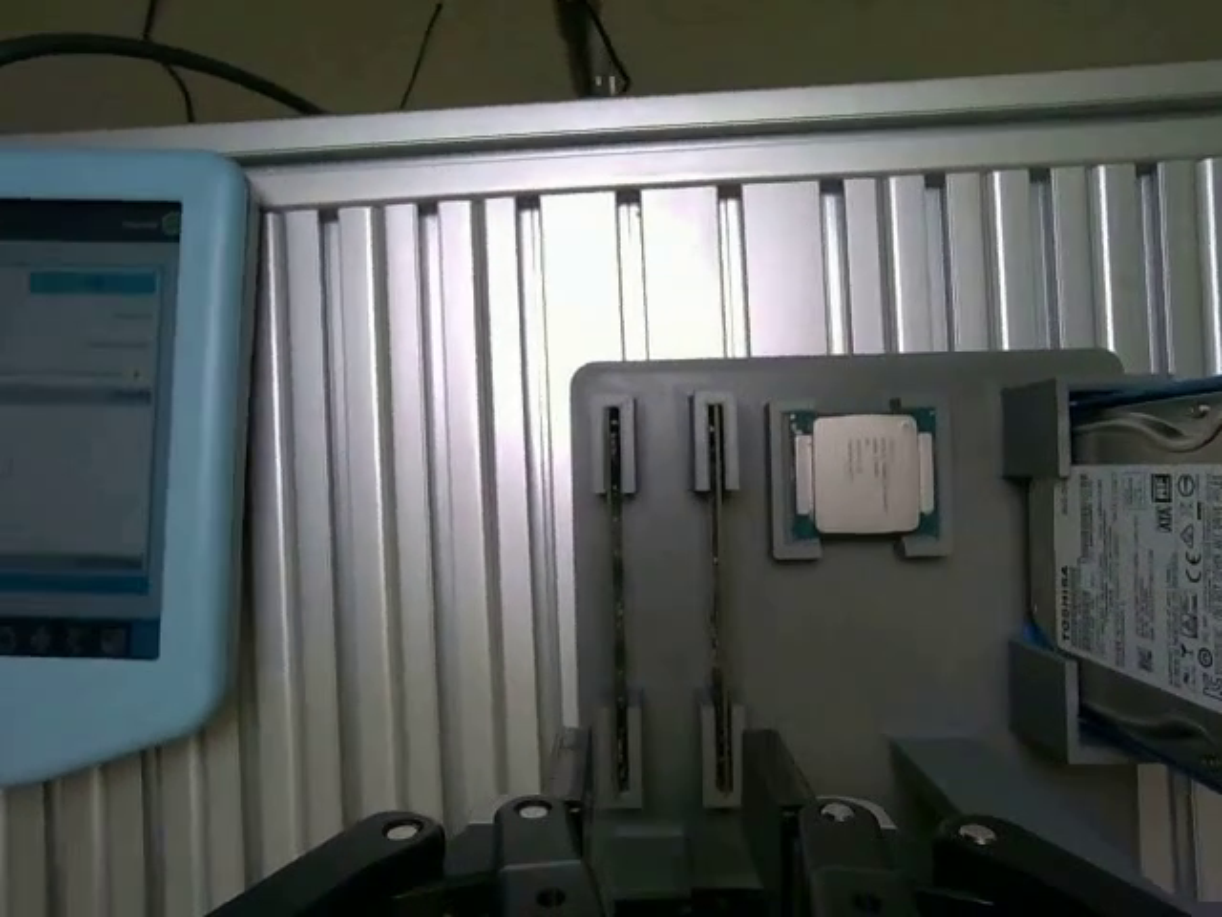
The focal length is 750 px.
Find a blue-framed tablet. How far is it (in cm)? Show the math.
Location: (125, 247)
Edges: (127, 151), (127, 751)
Size in the image = 751 - 151 = 600 px
True size ~ 21.4 cm
Depth = focal length * true size / size in the image = 750 * 21.4 / 600 = 26.7 cm
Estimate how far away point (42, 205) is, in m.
0.271
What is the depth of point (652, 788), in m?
0.282
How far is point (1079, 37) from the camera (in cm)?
113.1
